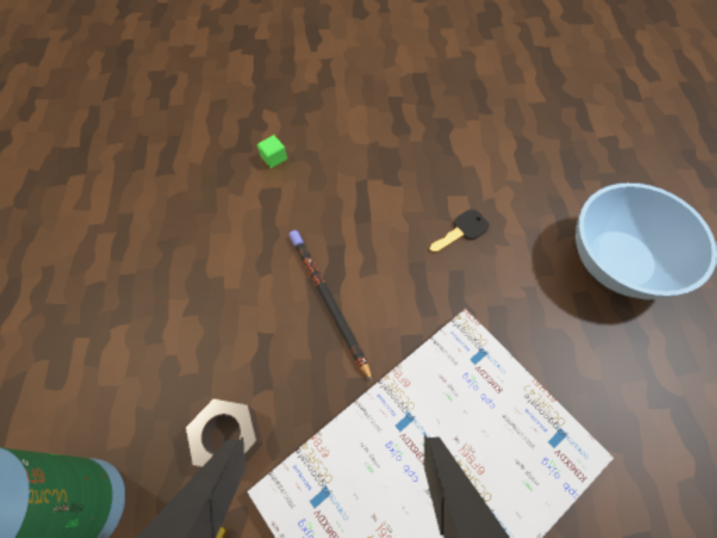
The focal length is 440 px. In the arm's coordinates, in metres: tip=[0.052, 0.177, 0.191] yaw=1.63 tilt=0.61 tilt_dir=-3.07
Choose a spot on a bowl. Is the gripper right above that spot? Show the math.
Bowl: at (644, 241)
Going straight down, the gripper lands at: (349, 469)
Offset right in the picture ≈ 0.230 m
Offset up in the picture ≈ 0.159 m
Picture right, in the arm's axes = (cos(yaw), sin(yaw)) = (cos(1.63), sin(1.63)) = (-0.059, 0.998)
Picture up, in the arm's axes = (-sin(yaw), cos(yaw)) = (-0.998, -0.059)
Move = offset right × picture right + offset up × picture up = 0.230 × (-0.059, 0.998) + 0.159 × (-0.998, -0.059) = (-0.172, 0.220) m
Goal = tip + move = (0.052, 0.177) + (-0.172, 0.220) = (-0.120, 0.397) m
Length of the move = √((-0.172)² + 0.220²) = 0.279 m
Lined up (within 0.02 m)? 0.279 ≥ 0.02, so no
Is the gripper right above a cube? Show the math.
Cube: at (272, 152)
Going straight down, the gripper lands at: (349, 469)
Offset right in the picture ≈ -0.066 m
Offset up in the picture ≈ 0.246 m
Picture right, in the arm's axes = (cos(yaw), sin(yaw)) = (cos(1.63), sin(1.63)) = (-0.059, 0.998)
Picture up, in the arm's axes = (-sin(yaw), cos(yaw)) = (-0.998, -0.059)
Move = offset right × picture right + offset up × picture up = -0.066 × (-0.059, 0.998) + 0.246 × (-0.998, -0.059) = (-0.242, -0.080) m
Goal = tip + move = (0.052, 0.177) + (-0.242, -0.080) = (-0.190, 0.097) m
Length of the move = √((-0.242)² + (-0.080)²) = 0.255 m
Lined up (within 0.02 m)? 0.255 ≥ 0.02, so no
